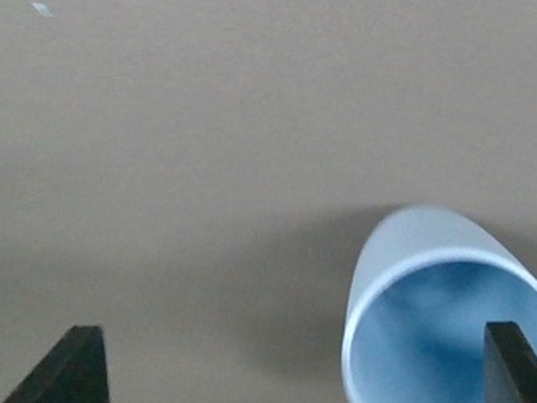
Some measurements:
Identify whether the cup is left or right of the gripper in the image. Right
Forward distance along the approach axis, fingertips to the cup in meters? 0.142 meters
